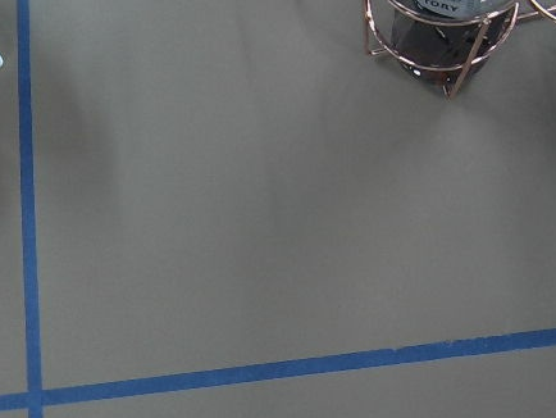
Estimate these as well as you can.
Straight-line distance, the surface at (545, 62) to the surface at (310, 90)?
The distance is about 153 mm.
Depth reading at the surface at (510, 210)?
367 mm or so.
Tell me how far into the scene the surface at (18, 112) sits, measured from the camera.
The depth is 433 mm.
